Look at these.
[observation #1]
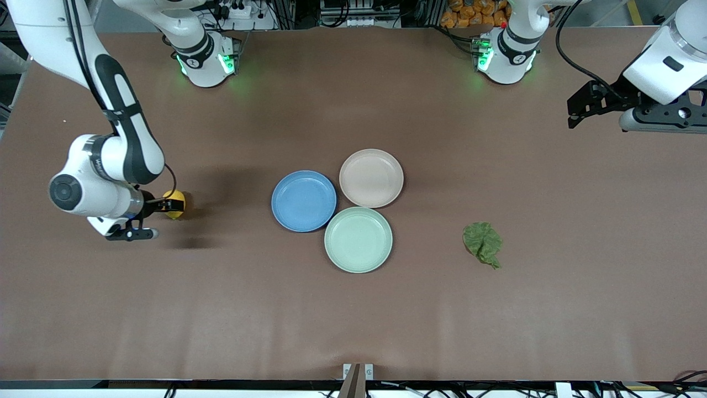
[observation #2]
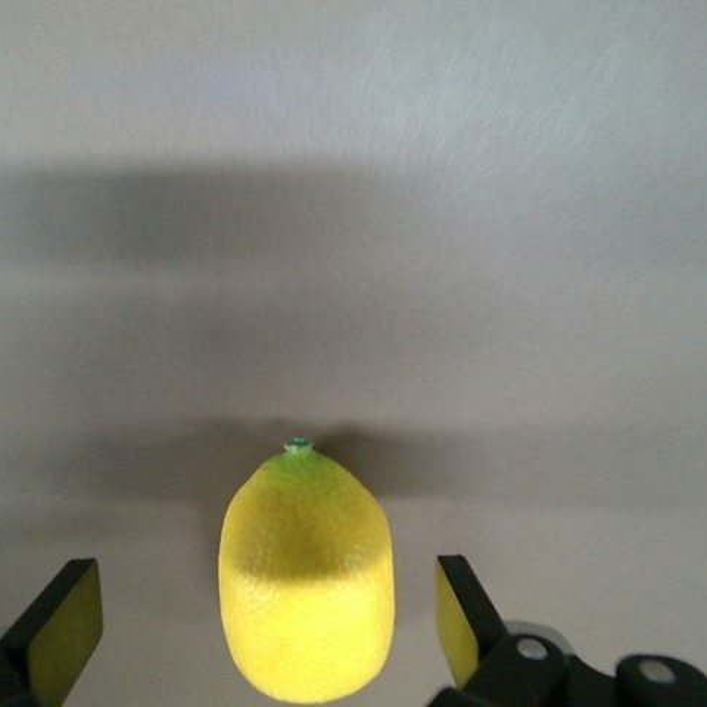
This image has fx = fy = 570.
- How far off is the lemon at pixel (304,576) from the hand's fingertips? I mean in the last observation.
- 13 millimeters
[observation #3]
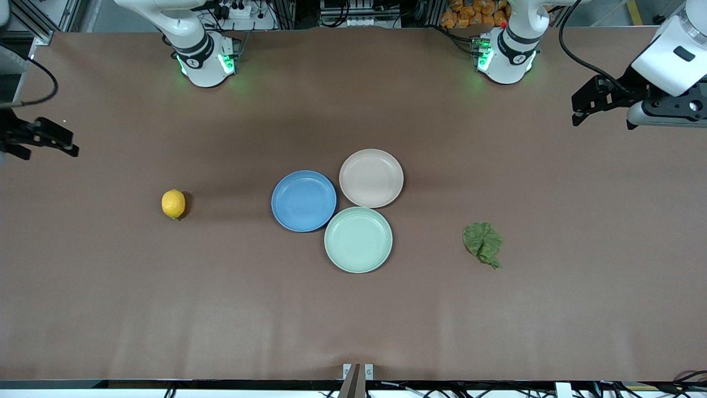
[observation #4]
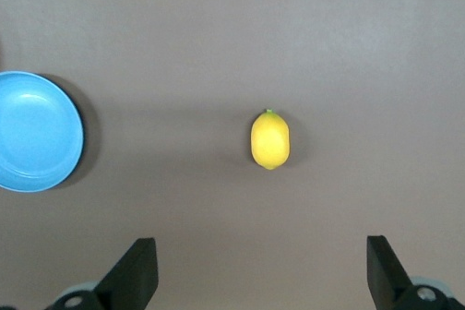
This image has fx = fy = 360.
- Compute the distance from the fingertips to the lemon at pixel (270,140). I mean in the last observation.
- 366 millimeters
